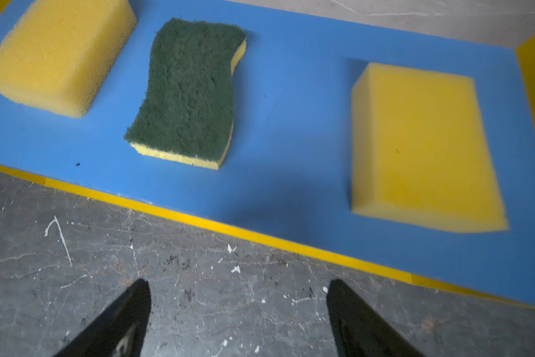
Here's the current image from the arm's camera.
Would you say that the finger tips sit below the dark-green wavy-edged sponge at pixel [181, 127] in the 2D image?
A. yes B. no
A
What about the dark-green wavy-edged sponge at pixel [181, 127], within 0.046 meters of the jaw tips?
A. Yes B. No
B
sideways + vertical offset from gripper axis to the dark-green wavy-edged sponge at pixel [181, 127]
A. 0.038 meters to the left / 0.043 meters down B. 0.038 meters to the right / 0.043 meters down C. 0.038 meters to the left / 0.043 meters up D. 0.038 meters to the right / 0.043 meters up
C
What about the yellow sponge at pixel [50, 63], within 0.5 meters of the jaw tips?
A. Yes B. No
A
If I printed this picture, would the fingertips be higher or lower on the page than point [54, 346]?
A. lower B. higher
B
